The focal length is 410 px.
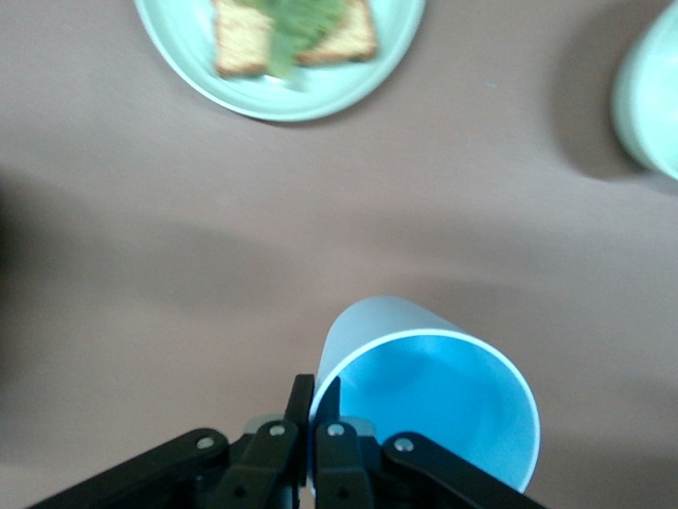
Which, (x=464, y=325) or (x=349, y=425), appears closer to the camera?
(x=349, y=425)

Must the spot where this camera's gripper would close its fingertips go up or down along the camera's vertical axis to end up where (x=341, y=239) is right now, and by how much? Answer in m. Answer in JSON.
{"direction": "up", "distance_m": 0.079}

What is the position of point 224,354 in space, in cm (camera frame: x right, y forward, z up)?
(-10.4, 36.1, -8.4)

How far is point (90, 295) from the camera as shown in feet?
1.140

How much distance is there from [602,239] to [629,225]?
0.081 ft

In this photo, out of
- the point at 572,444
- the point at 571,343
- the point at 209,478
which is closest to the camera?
the point at 209,478

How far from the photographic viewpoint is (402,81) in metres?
0.313

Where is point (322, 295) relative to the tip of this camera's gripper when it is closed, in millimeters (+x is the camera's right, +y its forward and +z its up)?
(-6, 186, 31)

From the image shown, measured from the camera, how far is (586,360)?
1.204 feet

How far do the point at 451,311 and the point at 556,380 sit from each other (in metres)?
0.121

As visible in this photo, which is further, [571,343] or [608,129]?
[571,343]

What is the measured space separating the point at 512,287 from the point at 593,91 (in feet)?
0.544

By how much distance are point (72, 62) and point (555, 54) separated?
365mm

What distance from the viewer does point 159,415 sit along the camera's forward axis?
1.227 ft

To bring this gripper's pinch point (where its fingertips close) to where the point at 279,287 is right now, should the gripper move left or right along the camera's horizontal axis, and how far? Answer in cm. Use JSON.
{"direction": "left", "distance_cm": 4.3}

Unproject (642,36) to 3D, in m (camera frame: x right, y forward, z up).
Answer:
(0.226, 0.307, 0.167)

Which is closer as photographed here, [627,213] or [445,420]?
[445,420]

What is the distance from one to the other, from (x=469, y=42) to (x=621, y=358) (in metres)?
0.303

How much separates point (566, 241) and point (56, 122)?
420 millimetres

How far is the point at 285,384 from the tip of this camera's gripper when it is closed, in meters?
0.214

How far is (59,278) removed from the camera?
34.4cm

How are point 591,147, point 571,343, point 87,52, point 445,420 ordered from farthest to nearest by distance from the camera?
1. point 571,343
2. point 591,147
3. point 87,52
4. point 445,420

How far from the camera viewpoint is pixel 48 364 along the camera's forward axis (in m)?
0.361

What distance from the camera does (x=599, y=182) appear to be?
0.331 metres

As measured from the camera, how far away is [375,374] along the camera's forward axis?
23.2 centimetres

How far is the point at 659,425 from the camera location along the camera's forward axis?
0.383 meters

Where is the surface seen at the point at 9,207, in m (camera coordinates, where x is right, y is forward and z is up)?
(-0.270, 0.330, 0.042)
